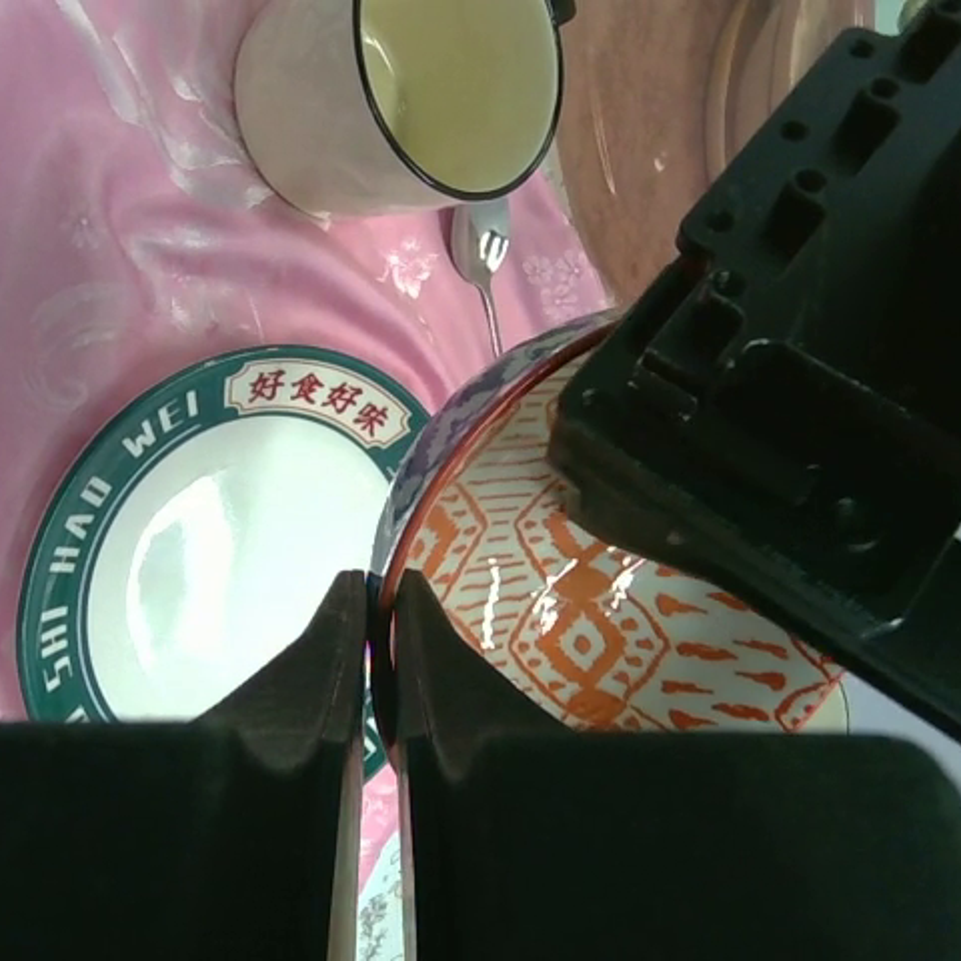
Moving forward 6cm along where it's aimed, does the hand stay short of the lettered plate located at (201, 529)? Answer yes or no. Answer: Yes.
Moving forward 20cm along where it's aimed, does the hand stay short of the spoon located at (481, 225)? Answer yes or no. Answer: Yes.
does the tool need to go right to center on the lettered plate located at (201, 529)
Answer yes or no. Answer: No.
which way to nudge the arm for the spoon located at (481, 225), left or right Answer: Right.
